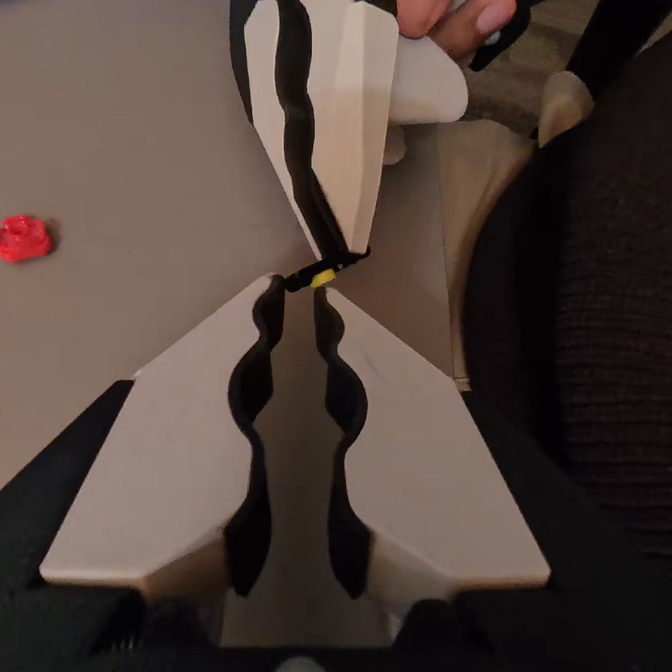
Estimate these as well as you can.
measured depth of the table at pixel column 108, row 154:
19.1 centimeters
the table at pixel column 108, row 154–the surface at column 377, row 509 distance:
17.7 centimeters
the surface at column 602, row 74 depth (from camera):
42.9 centimeters
the surface at column 94, row 492 → the surface at column 514, row 70 length:
165.4 centimeters
